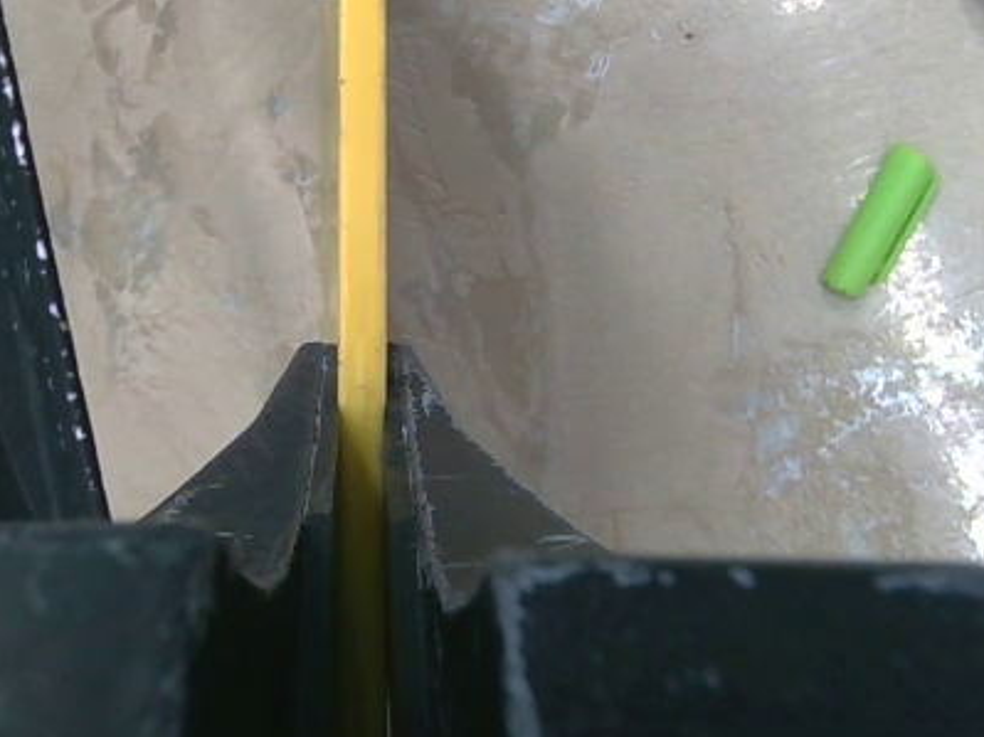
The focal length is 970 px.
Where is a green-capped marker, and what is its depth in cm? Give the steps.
Location: (903, 191)
Edge pixels: (846, 294), (921, 156)
Size in the image = √((921 − 846)² + (294 − 156)²) = 157 px
True size ≈ 4.1 cm
Distance from the camera = focal length × true size / size in the image = 970 × 4.1 / 157 = 25.3 cm
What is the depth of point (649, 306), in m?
0.284
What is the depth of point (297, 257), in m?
0.331
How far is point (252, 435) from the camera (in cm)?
10.1
